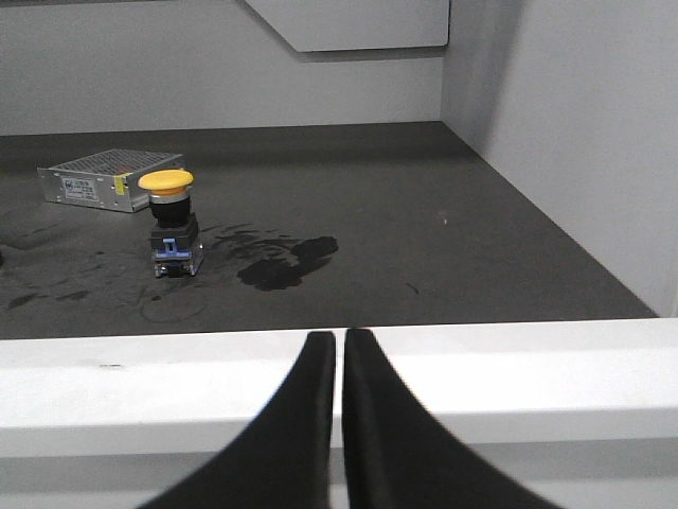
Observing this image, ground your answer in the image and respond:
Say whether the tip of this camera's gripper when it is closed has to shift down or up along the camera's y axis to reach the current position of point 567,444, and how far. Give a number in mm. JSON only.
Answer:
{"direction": "down", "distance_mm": 60}

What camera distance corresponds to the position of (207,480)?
64 mm

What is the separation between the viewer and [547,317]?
1.082 feet

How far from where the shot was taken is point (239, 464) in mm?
68

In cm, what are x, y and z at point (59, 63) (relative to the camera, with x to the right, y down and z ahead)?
(-49.5, -31.2, 94.0)

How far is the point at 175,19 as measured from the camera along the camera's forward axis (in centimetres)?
90.7

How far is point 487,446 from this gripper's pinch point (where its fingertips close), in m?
0.143

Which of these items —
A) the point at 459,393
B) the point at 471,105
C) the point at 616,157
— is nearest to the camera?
the point at 459,393

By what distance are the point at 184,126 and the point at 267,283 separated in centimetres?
68.7

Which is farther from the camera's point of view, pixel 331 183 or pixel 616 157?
pixel 331 183

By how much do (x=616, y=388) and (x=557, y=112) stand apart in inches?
11.86

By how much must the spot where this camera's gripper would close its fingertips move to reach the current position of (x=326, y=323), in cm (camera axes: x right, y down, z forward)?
(-0.7, 2.4, 21.2)

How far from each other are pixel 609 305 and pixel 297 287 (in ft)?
0.683

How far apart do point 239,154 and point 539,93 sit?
43.5cm

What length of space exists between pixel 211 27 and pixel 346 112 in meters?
0.278

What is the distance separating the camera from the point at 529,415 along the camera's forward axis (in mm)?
227

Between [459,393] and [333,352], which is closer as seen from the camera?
[333,352]

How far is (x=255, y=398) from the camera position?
0.243m

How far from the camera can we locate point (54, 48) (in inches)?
36.55

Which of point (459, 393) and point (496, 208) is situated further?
point (496, 208)

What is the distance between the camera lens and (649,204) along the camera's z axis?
334 millimetres

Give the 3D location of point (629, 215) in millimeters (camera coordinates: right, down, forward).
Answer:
(197, -15, 357)

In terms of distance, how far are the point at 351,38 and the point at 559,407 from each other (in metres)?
0.792

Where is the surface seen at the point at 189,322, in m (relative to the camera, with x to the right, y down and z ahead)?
(-0.096, 0.055, 0.340)

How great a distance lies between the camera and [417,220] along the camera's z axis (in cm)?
49.8

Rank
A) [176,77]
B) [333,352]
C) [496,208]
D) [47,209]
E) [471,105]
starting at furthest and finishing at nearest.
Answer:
[176,77], [471,105], [47,209], [496,208], [333,352]

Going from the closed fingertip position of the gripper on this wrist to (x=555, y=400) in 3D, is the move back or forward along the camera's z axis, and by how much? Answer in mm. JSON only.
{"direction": "forward", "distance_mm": 110}
